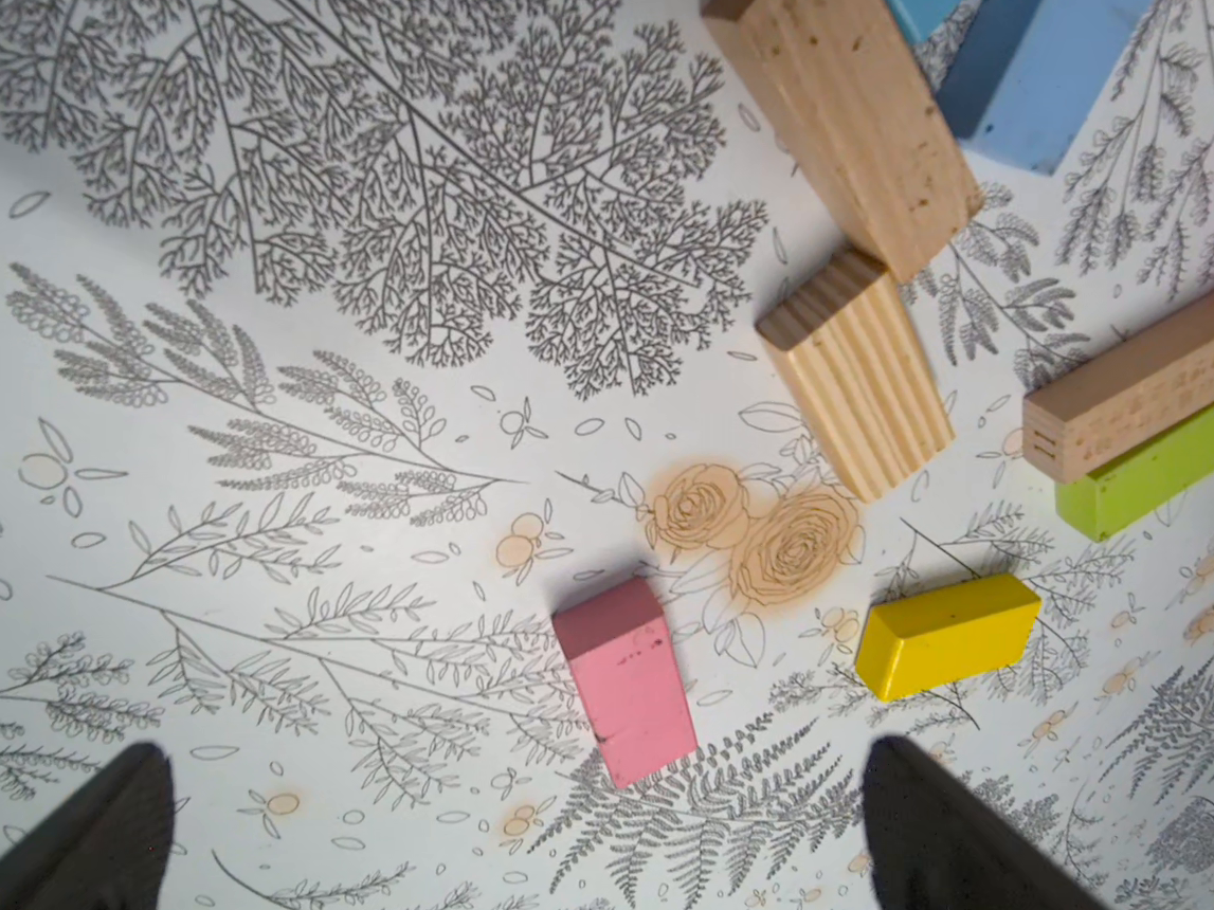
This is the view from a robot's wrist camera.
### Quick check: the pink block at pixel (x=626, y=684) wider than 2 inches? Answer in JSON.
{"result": false}

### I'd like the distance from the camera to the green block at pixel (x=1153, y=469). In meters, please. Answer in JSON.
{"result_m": 0.22}

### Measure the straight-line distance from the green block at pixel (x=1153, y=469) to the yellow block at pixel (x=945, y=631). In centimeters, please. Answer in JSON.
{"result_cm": 8}

